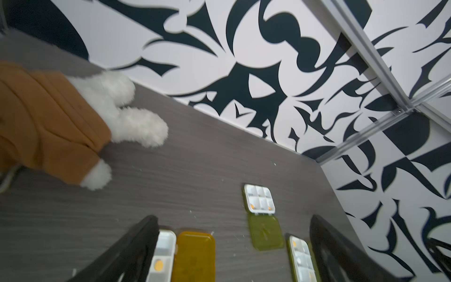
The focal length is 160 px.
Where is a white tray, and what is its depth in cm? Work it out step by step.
Pixel: (259, 198)
Edge pixels: (259, 186), (259, 213)
Apparent size = 213 − 186 = 27 px
Real size ≈ 6.9 cm
Distance from the camera = focal length × real size / apparent size = 160 × 6.9 / 27 = 40.9 cm
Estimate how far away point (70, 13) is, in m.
0.34
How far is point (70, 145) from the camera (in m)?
0.21
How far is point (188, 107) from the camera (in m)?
0.51
